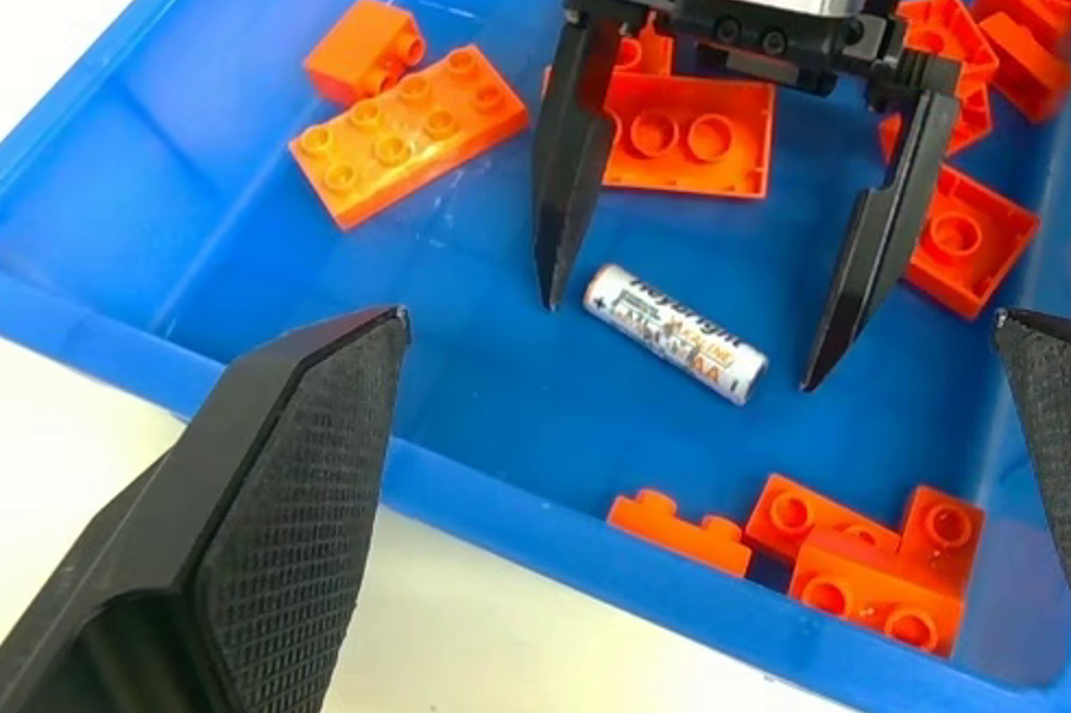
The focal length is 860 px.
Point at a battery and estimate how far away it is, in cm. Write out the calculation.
Location: (677, 330)
Endpoints: (589, 283), (755, 382)
Span in pixels = √((755 − 589)² + (382 − 283)²) = 193 px
True span ≈ 4.6 cm
Depth = focal length × true span / span in pixels = 860 × 4.6 / 193 = 20.5 cm
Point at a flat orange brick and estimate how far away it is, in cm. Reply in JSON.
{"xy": [690, 147], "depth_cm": 22.2}
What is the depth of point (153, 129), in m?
0.20
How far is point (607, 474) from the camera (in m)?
0.20
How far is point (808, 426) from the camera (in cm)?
19.9
